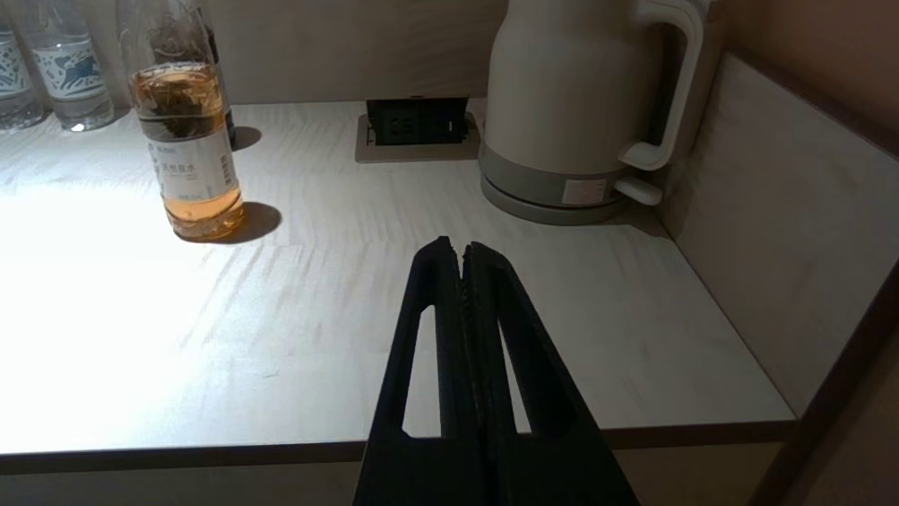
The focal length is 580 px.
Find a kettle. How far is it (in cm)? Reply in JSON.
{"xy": [578, 47], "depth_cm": 41.9}
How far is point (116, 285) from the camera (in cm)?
44.1
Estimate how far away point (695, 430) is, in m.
0.334
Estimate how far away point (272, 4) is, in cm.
66.2
